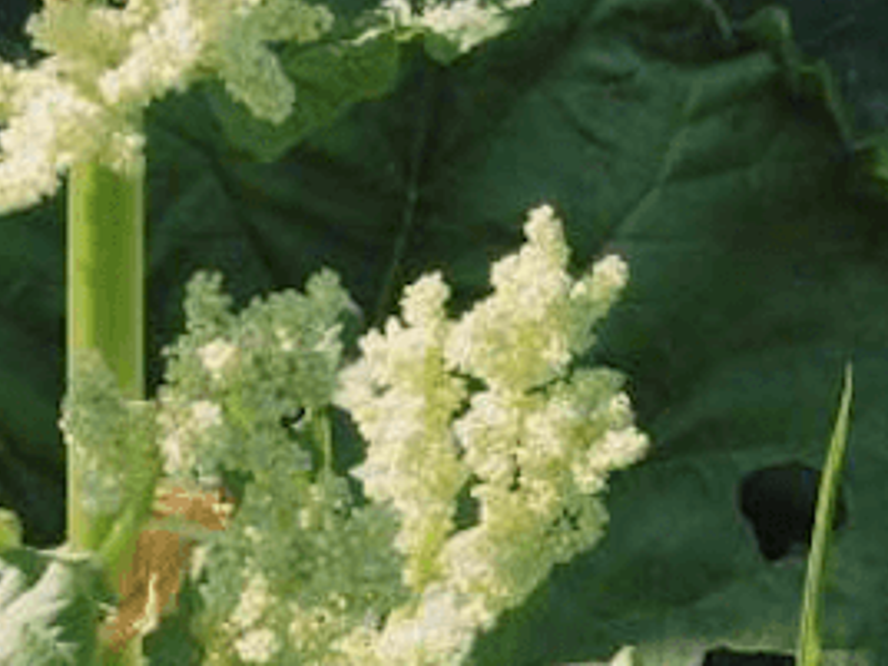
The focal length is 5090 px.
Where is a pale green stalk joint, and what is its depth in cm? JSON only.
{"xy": [104, 299], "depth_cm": 158.9}
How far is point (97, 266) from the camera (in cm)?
158.8
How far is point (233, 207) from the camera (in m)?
1.983
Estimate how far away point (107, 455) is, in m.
1.525
